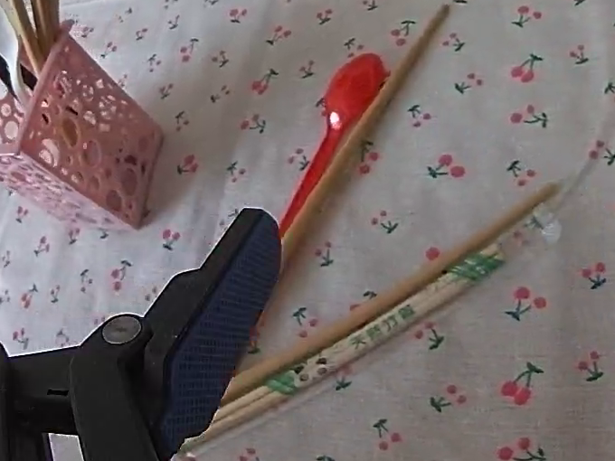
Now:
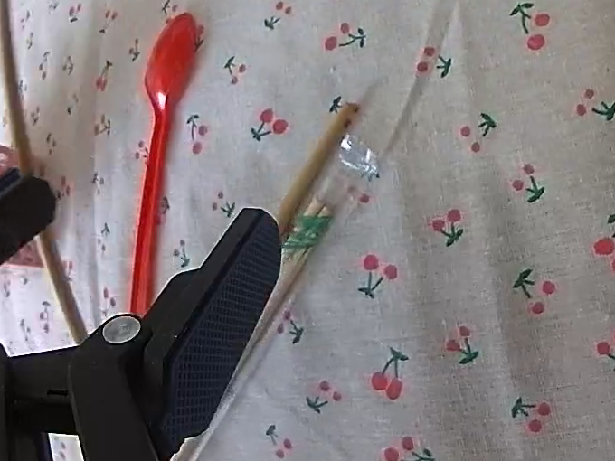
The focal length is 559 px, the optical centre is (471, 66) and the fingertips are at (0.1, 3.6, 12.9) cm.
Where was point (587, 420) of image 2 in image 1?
out of view
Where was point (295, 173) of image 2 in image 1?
[472, 215]
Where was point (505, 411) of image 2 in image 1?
[614, 423]
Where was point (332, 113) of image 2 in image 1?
[510, 172]
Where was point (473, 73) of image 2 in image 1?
out of view
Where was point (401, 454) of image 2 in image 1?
[515, 452]
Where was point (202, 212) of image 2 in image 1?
[358, 223]
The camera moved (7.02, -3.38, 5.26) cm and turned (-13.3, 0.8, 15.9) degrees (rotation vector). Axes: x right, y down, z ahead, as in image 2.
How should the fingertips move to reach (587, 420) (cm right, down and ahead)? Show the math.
Same point in image 1: out of view, so can't triangulate
Estimated depth ≈ 13.9 cm
Right of the camera ≈ 3.4 cm
Down from the camera ≈ 10.5 cm
From the fingertips = (right, down, depth) − fingertips = (3.4, 10.5, 13.9) − (0.1, 3.6, 12.9) = (3.3, 6.9, 1.0) cm
Between the fingers? no
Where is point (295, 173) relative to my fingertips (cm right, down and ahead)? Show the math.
Same point in image 1: (472, 215)
Lens distortion: small
With the camera's turn undone = (472, 215) rotated by (13.3, -0.8, -15.9) degrees = (486, 79)
Parallax in x = 486 − 295 = 191 px
Pixels from centre = 486 − 471 = 15 px
Depth = (focal length × move right − pixels from centre × move ahead) / parallax = (559 × 7.02 − 15 × 5.26) / 191 = (3924.18 − 78.9) / 191 = 3845.28 / 191 = 20.1 cm
Right of the camera ≈ -6.7 cm
Down from the camera ≈ 4.0 cm
From the fingertips = (right, down, depth) − fingertips = (-6.7, 4.0, 20.1) − (0.1, 3.6, 12.9) = (-6.8, 0.4, 7.2) cm
Between the fingers? no
